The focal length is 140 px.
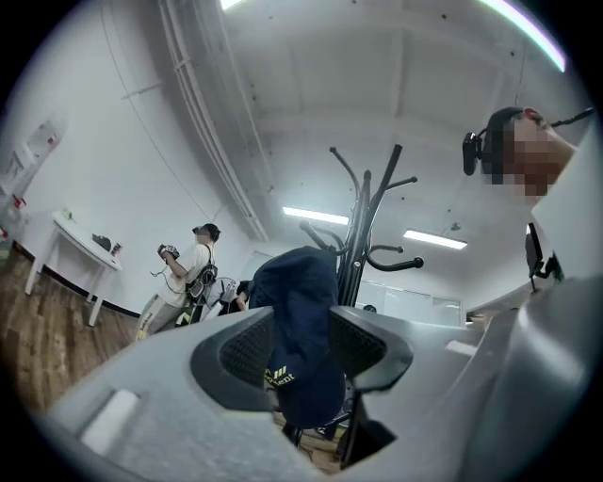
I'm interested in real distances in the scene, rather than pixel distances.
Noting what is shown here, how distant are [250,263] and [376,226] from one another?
3399 millimetres

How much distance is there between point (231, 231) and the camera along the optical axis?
3.179 m

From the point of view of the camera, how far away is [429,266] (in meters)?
2.912

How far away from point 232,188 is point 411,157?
10.674ft

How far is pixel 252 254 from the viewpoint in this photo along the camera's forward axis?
3783 mm

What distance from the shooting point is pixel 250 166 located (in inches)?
108.64

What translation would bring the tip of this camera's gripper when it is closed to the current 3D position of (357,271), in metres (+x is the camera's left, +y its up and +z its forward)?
(-0.102, -0.012, 0.154)

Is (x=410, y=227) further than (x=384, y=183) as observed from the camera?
Yes

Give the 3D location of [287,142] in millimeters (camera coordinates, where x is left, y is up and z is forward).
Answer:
(262, 1893, 2492)

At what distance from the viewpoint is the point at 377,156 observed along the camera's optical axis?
6.998ft

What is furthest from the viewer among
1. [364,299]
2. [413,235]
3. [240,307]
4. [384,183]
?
[364,299]

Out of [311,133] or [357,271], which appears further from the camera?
[311,133]

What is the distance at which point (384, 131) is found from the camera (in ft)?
5.728

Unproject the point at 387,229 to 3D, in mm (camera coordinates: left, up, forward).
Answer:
(-2175, 232, 3258)

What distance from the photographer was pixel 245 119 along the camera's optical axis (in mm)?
2118

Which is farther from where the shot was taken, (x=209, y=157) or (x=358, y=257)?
(x=209, y=157)

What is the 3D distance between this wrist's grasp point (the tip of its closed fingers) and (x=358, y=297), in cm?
322.2

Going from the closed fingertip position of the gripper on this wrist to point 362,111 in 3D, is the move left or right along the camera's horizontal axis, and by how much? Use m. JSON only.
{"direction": "right", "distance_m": 0.919}

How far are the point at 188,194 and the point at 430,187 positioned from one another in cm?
440.8

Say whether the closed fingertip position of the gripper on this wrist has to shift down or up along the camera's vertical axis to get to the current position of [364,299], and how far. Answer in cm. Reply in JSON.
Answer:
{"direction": "down", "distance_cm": 126.9}

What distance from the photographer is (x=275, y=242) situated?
12.908 ft

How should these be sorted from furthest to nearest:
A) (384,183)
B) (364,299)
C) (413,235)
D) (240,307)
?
(364,299) → (413,235) → (240,307) → (384,183)

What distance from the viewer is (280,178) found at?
3.303 metres

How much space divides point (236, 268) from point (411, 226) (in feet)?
14.652

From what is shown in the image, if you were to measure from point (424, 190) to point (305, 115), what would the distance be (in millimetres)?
2611

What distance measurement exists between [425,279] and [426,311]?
2.587 feet

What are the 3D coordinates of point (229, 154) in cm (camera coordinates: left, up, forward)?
(135.6, 158.6, 230.3)
